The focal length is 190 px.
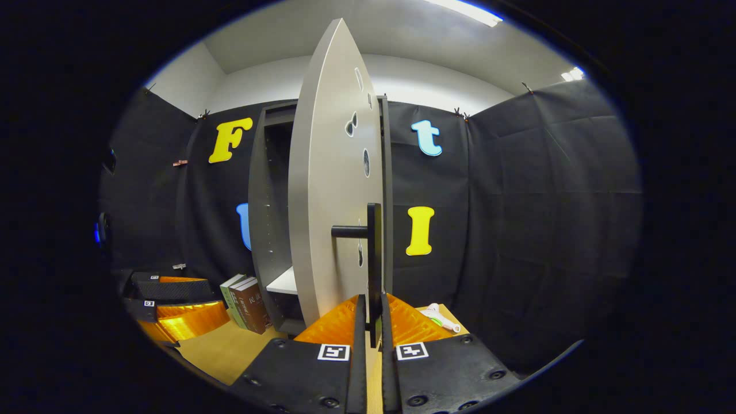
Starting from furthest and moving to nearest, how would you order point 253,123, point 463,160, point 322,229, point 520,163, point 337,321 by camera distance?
point 463,160, point 253,123, point 520,163, point 322,229, point 337,321

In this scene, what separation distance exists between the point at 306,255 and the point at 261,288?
476 millimetres

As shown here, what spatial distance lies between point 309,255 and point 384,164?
14.32 inches

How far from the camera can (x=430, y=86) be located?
99.0 cm

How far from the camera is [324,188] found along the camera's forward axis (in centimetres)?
12.9

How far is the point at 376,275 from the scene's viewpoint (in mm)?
121

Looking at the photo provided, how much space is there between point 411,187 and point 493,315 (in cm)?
98.2

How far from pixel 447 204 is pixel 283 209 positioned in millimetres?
830

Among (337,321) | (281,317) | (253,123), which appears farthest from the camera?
(253,123)

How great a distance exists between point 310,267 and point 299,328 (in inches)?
23.39

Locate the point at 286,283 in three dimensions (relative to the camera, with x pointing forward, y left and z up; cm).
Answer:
(47.3, 24.4, -24.1)

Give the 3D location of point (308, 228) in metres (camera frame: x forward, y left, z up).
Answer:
(0.107, 0.037, -0.012)

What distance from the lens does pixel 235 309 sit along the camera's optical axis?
0.49 m

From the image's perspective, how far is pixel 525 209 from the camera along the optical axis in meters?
0.65

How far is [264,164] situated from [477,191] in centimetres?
105.4

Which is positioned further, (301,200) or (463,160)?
(463,160)

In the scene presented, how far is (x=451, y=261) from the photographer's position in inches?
39.21

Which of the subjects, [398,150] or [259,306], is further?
[398,150]

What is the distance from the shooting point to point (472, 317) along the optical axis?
0.84 m

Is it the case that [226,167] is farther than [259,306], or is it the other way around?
[226,167]

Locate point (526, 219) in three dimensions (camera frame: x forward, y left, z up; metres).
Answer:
(0.645, -0.751, -0.042)

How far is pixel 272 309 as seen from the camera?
1.487 feet

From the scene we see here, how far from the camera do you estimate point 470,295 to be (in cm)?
91.0
